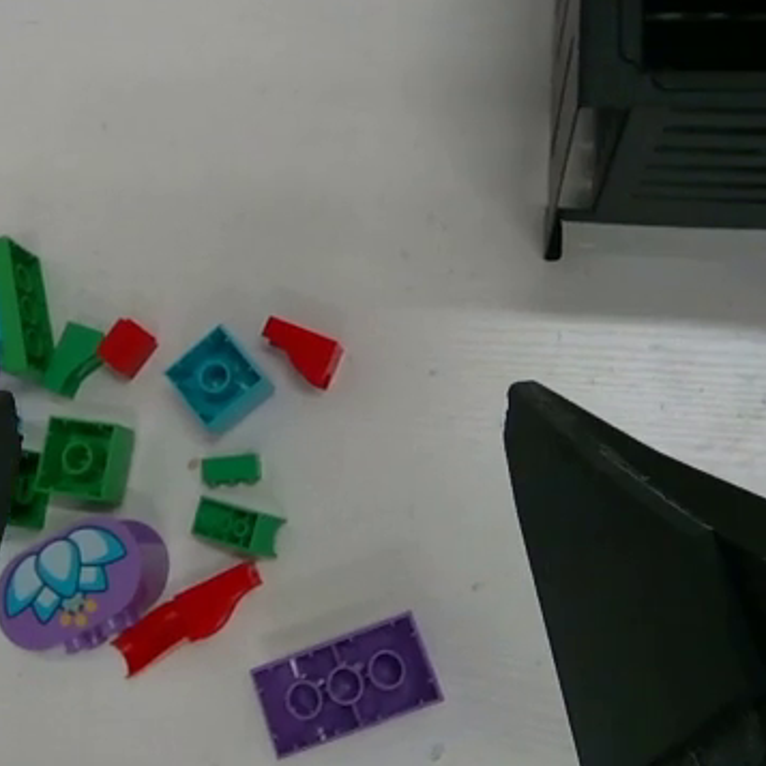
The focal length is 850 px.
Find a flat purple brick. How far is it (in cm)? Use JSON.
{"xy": [344, 683], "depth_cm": 30.4}
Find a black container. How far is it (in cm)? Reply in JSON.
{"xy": [747, 11], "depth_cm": 31.9}
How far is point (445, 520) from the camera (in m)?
0.332
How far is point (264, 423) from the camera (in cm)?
35.8
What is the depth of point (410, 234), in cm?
36.9
